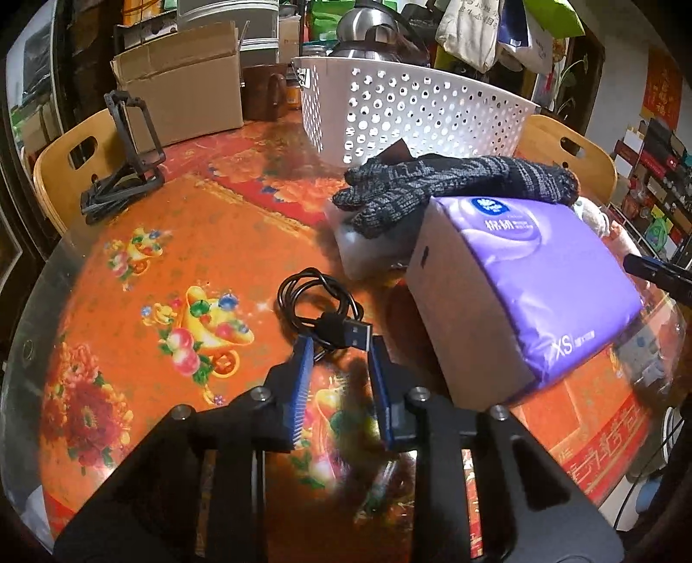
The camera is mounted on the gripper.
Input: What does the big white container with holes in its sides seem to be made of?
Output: It seems to be made of plastic.
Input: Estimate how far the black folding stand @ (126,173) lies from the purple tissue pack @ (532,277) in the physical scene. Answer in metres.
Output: 0.378
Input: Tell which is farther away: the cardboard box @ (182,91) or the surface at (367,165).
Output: cardboard box @ (182,91)
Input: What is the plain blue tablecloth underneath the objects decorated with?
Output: The table covering isn't plain blue; it is orange-red with flowers and fruit printed on it.
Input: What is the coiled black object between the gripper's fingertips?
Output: A cable with a plug
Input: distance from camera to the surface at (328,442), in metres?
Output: 0.107
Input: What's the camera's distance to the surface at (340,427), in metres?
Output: 0.113
